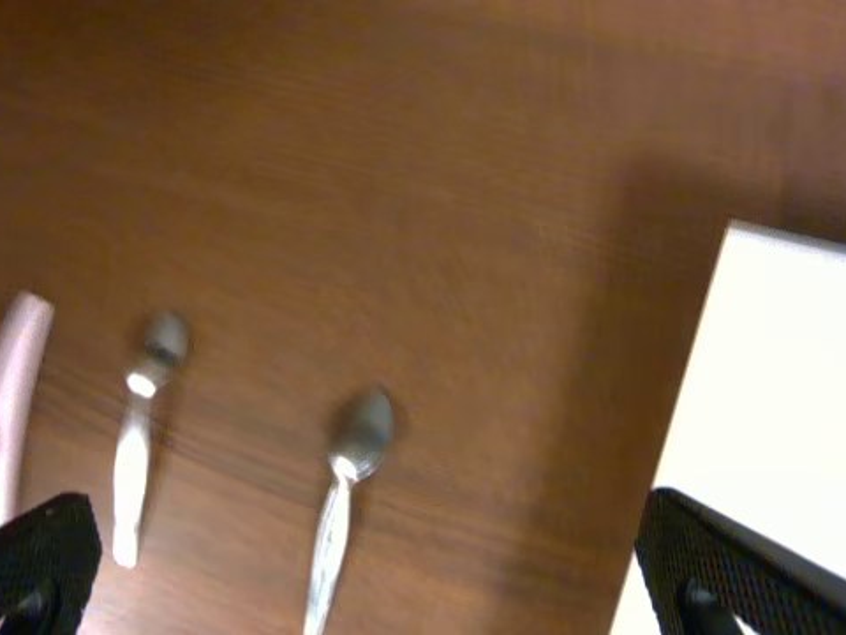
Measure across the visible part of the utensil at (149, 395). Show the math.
Physical span ~ 13.1 cm
Edge pixels: (113, 545), (169, 312)
Span in pixels = sqrt((169 - 113)**2 + (545 - 312)**2) = 240 px
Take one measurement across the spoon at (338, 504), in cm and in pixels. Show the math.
Physical span ~ 11.1 cm
Edge pixels: (308, 594), (379, 389)
Span in pixels = sqrt((379 - 308)**2 + (594 - 389)**2) = 217 px
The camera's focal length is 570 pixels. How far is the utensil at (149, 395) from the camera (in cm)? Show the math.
Distance = focal length * physical span / span in pixels = 570 * 13.1 / 240 = 31.1 cm
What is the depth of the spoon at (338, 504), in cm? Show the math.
Distance = focal length * physical span / span in pixels = 570 * 11.1 / 217 = 29.2 cm
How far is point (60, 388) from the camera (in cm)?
32.1
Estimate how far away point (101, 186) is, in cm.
32.5
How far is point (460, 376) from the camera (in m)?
0.282
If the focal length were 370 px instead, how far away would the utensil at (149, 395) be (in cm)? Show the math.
Distance = focal length * physical span / span in pixels = 370 * 13.1 / 240 = 20.2 cm
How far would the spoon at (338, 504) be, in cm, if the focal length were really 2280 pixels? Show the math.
Distance = focal length * physical span / span in pixels = 2280 * 11.1 / 217 = 116.6 cm
